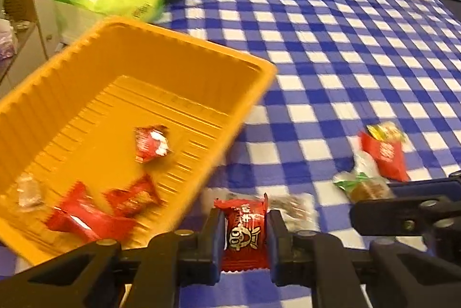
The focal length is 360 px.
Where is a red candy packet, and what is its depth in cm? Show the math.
Pixel: (245, 236)
Opposite edges: (240, 199), (244, 271)
Size in the image = √((244 - 240)² + (271 - 199)²) = 72 px
Real size ≈ 3.0 cm
Depth = focal length · real size / size in the image = 360 · 3.0 / 72 = 15.0 cm
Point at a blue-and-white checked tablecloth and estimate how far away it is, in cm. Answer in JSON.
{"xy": [375, 58], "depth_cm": 50.8}
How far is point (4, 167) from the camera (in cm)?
28.2
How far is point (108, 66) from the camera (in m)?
0.392
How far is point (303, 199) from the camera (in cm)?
30.0
